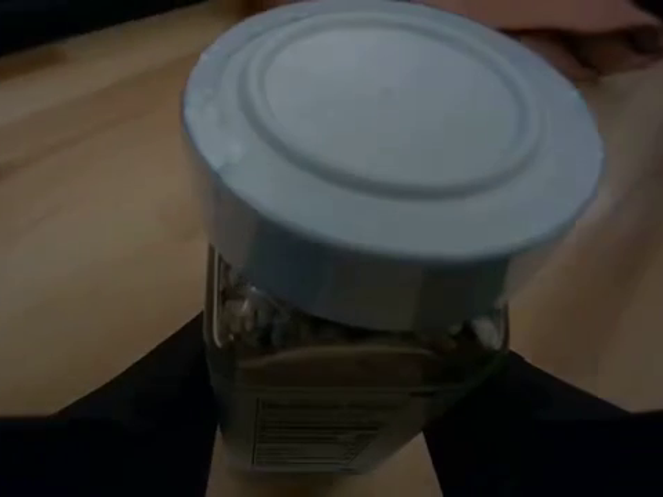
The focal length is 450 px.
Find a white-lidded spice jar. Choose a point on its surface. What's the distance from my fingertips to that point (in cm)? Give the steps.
Where the fingertips would meet: at (311, 331), depth ≈ 11.0 cm
White-lidded spice jar: at (394, 138), depth ≈ 4.6 cm
Forward = object depth - fingertip depth = 4.6 - 11.0 = -6.4 cm
Right of the fingertips ≈ 0.3 cm
Down from the fingertips ≈ -3.1 cm
Total distance = √(forward² + right² + down²) = √((-6.4)² + 0.3² + (-3.1)²) = 7.1 cm
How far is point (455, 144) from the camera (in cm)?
4.6
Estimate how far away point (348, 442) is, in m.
0.084
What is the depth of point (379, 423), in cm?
7.4
